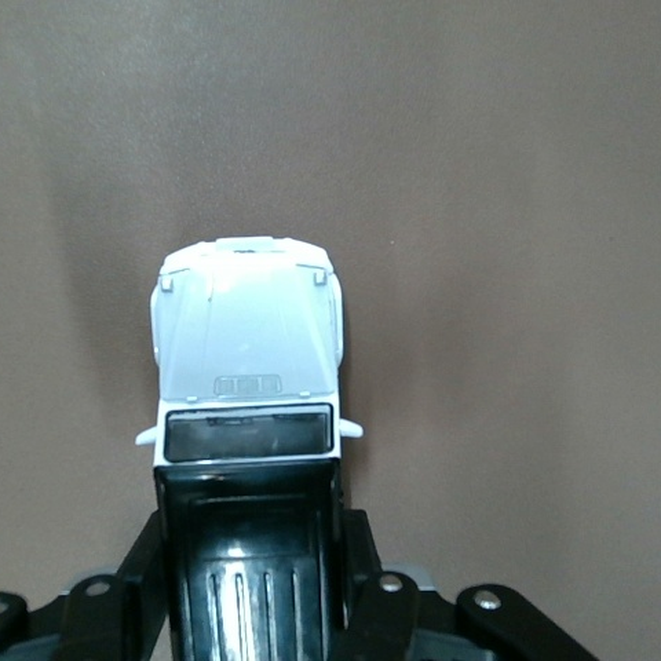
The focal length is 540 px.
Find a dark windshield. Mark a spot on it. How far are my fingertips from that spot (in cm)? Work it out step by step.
Where the fingertips would meet: pixel (259, 538), depth ≈ 16.4 cm
Dark windshield: pixel (287, 430), depth ≈ 12.8 cm
Ahead = object depth - fingertip depth = 12.8 - 16.4 = -3.6 cm
Right of the fingertips ≈ 0.9 cm
Down from the fingertips ≈ -4.0 cm
Straight-line distance = sqrt(ahead^2 + right^2 + down^2) = sqrt((-3.6)^2 + 0.9^2 + (-4.0)^2) = 5.5 cm
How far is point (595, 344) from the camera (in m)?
0.17
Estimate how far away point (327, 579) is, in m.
0.12
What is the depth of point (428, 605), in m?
0.12
